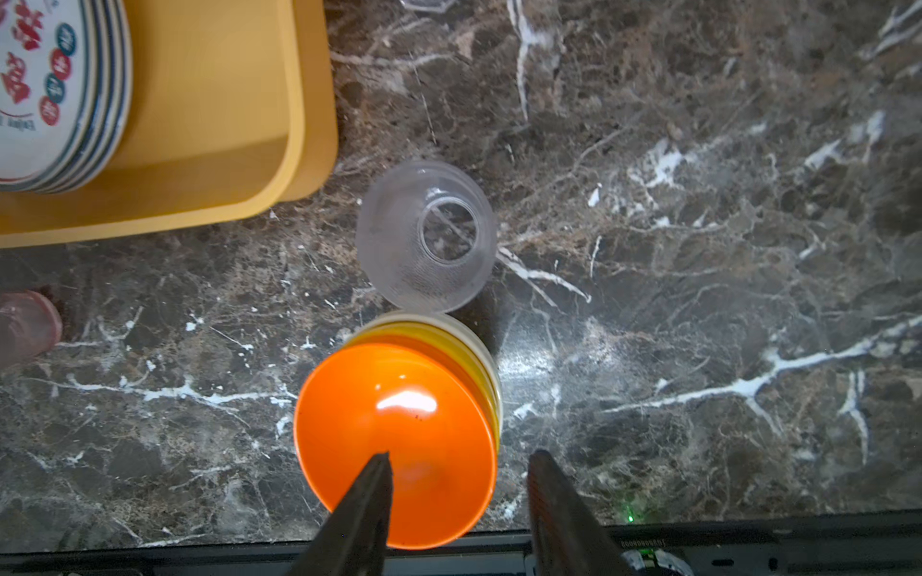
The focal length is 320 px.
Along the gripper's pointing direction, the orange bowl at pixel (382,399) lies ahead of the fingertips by 7.8 cm.
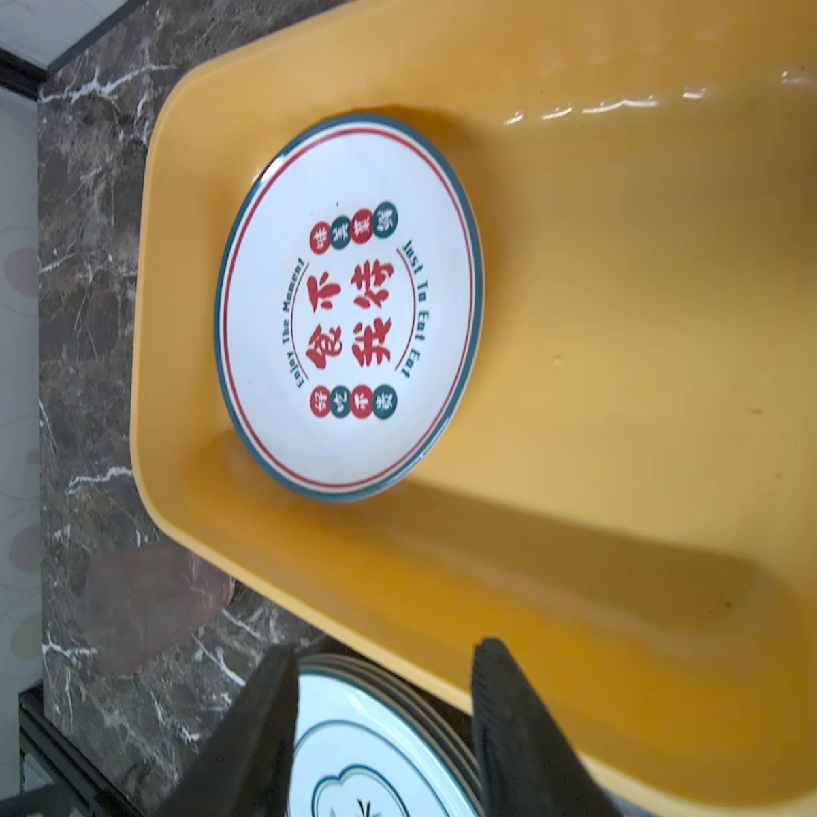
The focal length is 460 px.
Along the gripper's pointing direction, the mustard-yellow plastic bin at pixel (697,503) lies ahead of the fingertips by 8.6 cm.
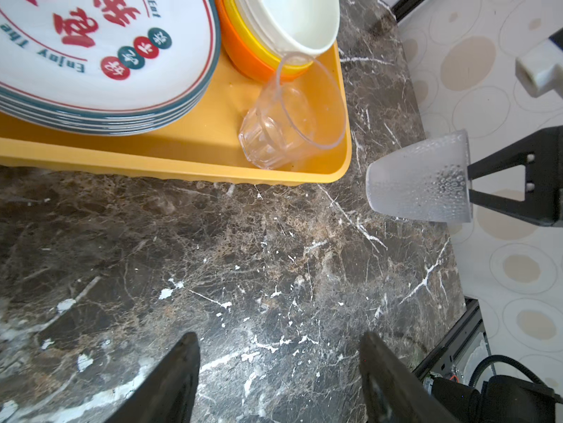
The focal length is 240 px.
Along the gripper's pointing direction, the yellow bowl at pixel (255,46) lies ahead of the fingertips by 19.6 cm.
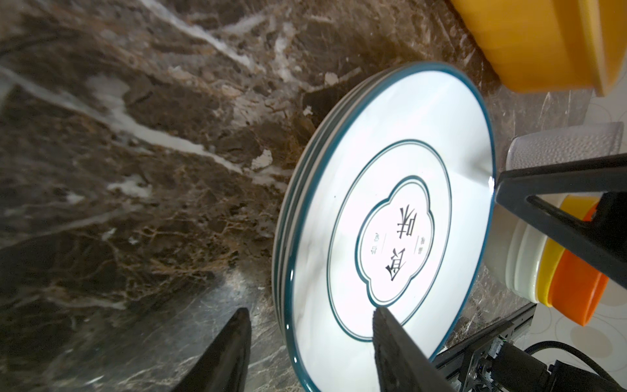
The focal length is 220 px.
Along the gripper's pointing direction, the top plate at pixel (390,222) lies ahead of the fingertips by 6.2 cm.
